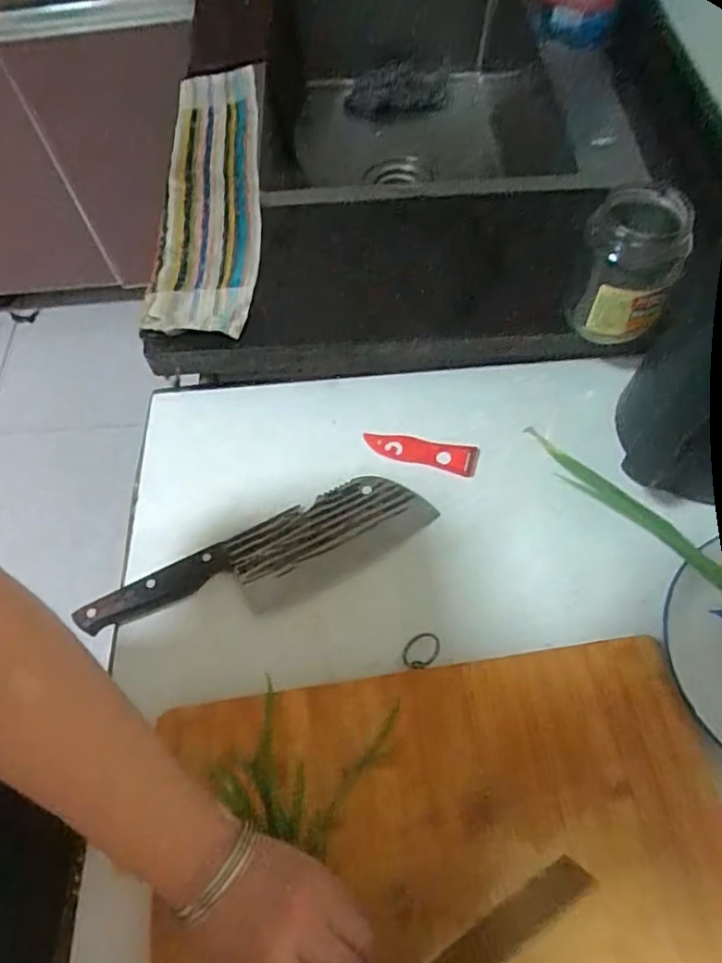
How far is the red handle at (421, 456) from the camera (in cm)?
56.9
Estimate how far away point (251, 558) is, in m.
0.509
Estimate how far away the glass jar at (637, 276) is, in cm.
51.0
